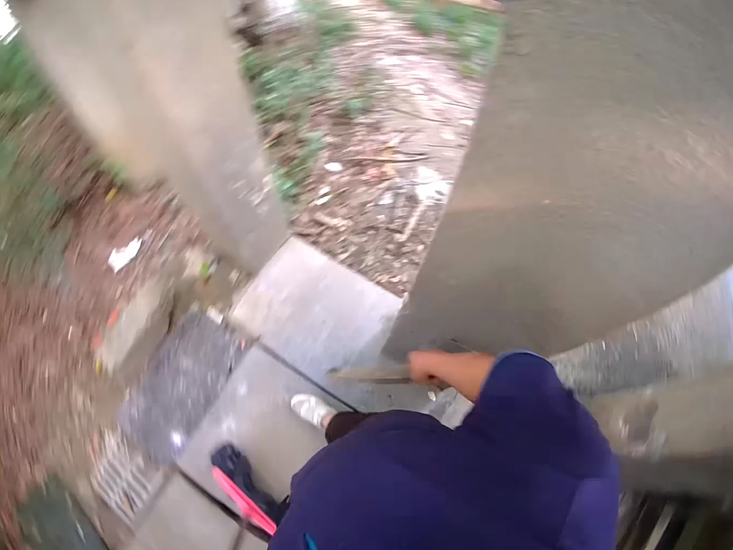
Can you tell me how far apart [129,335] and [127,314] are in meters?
0.10

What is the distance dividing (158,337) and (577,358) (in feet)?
7.11

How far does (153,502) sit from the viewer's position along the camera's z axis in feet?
3.41

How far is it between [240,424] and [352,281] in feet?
2.67

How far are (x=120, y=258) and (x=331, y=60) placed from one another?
2.12 m

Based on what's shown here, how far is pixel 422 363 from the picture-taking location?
631 millimetres

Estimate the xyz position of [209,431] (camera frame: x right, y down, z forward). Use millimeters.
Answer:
(-664, 692, 1226)

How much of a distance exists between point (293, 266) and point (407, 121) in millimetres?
1480

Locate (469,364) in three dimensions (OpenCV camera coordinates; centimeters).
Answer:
(19.5, 16.6, 59.1)

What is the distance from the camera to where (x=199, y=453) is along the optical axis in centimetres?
116.0

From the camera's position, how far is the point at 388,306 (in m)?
1.54

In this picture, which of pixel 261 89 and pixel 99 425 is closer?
pixel 99 425

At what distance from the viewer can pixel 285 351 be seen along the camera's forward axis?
138.4 centimetres

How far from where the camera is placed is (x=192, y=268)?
153.3 centimetres

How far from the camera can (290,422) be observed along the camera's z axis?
1222 millimetres

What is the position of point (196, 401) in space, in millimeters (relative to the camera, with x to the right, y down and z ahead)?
(-754, 583, 1295)

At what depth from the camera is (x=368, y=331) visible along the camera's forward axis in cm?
144.8

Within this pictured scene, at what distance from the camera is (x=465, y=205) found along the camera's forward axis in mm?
384

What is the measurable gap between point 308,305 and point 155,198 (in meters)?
1.12

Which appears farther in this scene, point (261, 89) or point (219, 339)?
point (261, 89)
